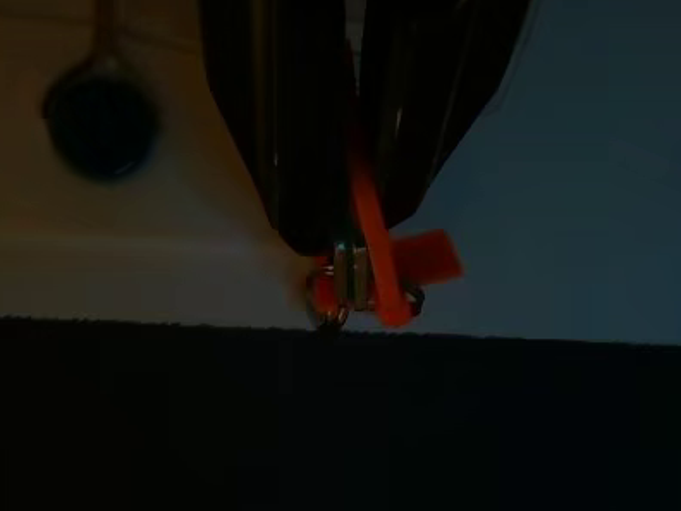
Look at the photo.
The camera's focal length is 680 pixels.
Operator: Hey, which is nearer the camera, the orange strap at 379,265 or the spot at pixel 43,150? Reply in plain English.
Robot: the orange strap at 379,265
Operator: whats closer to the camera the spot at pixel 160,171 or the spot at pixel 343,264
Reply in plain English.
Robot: The spot at pixel 343,264, by the look of it.
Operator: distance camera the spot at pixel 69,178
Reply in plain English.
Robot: 14.7 cm, roughly.
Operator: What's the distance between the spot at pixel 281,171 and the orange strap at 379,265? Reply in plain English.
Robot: I get 2.0 cm.
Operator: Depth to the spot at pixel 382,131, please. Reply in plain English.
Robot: The depth is 8.2 cm.
